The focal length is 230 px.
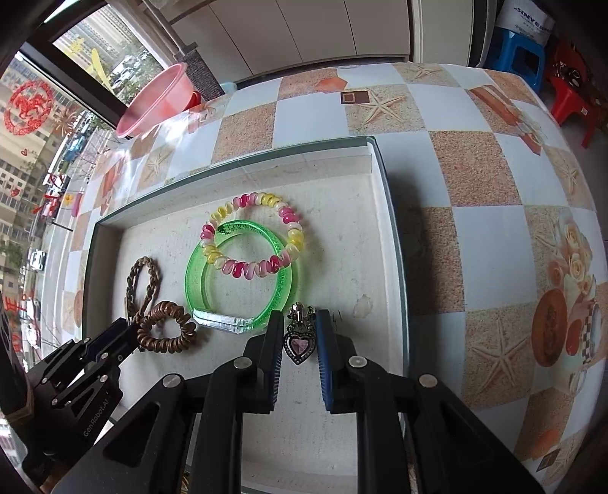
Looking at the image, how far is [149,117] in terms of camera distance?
56.3 centimetres

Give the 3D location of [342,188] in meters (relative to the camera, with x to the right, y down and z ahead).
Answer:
(0.030, -0.047, 0.148)

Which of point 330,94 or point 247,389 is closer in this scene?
point 247,389

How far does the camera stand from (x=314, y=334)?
0.124 m

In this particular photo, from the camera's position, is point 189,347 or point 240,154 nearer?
point 189,347

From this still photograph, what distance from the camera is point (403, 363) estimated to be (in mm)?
90

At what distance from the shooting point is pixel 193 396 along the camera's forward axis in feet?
0.206

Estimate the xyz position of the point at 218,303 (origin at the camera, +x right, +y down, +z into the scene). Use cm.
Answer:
(-5.5, 3.0, 15.2)

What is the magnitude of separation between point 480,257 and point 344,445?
0.467 feet

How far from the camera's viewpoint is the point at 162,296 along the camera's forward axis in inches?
6.74

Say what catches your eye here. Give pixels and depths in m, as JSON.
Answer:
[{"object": "dark heart pendant", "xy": [299, 344], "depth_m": 0.123}]

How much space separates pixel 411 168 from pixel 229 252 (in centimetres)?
14.1

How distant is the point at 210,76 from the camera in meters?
0.834

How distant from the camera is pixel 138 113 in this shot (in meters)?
0.716

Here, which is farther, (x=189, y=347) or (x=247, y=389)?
(x=189, y=347)

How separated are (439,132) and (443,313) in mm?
134

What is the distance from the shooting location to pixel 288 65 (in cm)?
93.8

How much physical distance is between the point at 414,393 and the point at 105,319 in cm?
28.9
